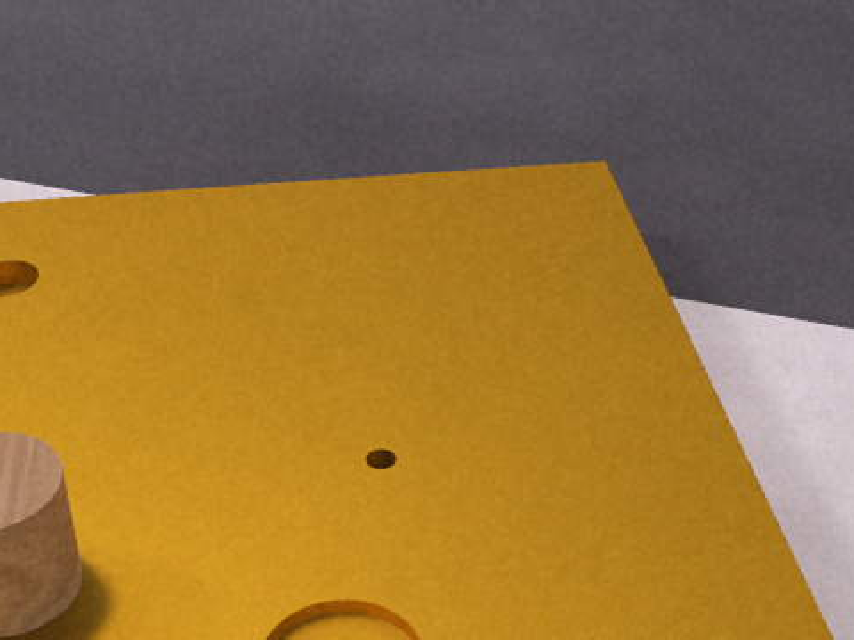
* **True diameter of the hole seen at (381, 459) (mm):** 6
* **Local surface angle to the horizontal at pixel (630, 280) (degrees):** 0
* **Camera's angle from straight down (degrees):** 54
